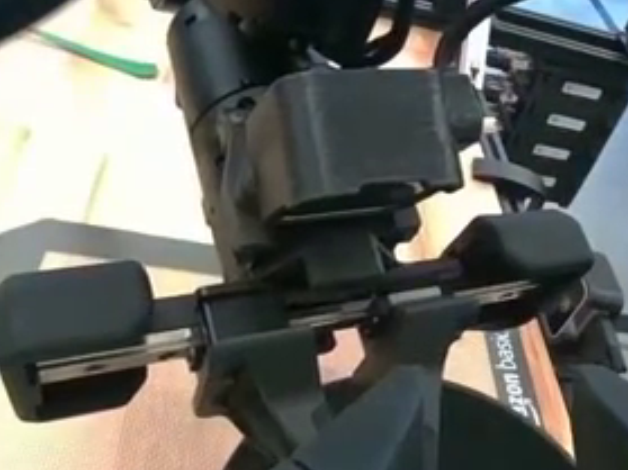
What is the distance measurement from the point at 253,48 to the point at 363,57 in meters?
0.04

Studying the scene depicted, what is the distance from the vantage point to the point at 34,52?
57.5 centimetres

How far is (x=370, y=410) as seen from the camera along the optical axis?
8.8 centimetres

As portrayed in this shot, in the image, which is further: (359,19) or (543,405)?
(543,405)

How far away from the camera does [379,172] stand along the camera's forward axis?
19.2 cm

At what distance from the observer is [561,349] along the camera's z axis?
0.43 m

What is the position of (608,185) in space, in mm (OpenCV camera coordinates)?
(1096, -188, 2592)

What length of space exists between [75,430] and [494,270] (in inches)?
8.23

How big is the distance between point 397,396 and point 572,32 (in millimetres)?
828

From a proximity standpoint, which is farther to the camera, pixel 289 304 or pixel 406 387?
pixel 289 304

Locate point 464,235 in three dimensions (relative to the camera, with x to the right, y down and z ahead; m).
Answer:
(0.056, 0.000, 0.265)

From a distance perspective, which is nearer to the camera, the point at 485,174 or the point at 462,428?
the point at 462,428

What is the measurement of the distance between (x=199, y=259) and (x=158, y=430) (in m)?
0.12

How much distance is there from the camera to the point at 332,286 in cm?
23.3

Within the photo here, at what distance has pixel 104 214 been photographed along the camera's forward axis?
457 mm

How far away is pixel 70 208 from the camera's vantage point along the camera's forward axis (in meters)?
0.46

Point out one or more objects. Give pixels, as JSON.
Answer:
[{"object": "mat", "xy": [505, 405]}]

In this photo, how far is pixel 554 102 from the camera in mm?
827
